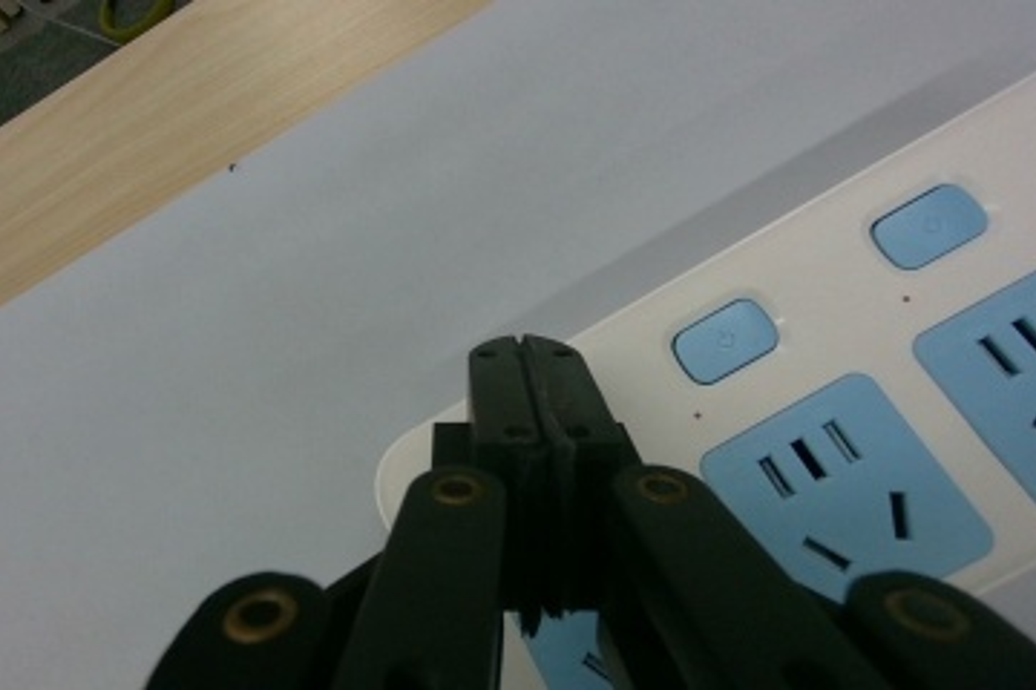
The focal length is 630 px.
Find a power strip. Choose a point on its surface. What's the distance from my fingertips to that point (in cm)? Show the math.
Where the fingertips would meet: pixel (522, 386), depth ≈ 11.4 cm
Power strip: pixel (864, 375), depth ≈ 10.9 cm
Forward = object depth − fingertip depth = 10.9 − 11.4 = -0.5 cm
Right of the fingertips ≈ 6.0 cm
Down from the fingertips ≈ -0.2 cm
Total distance = √(forward² + right² + down²) = √((-0.5)² + 6.0² + (-0.2)²) = 6.0 cm
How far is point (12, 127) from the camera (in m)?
0.251
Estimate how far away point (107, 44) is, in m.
1.237
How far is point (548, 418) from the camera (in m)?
0.084
